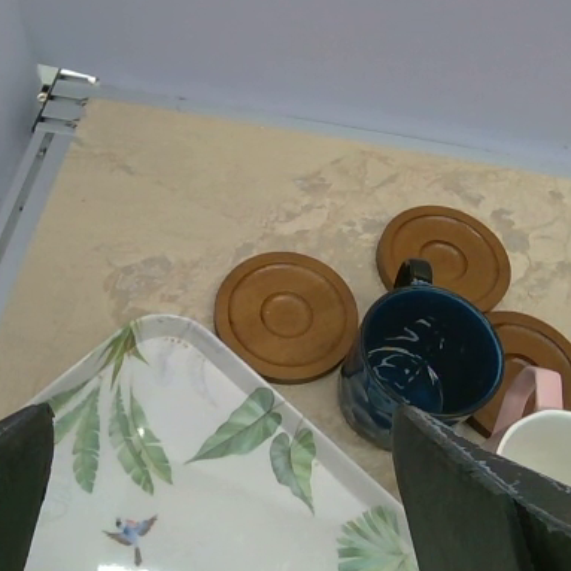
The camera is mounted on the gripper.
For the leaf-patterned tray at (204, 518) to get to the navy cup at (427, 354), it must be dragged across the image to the right.
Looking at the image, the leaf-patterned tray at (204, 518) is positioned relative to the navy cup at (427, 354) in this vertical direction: down.
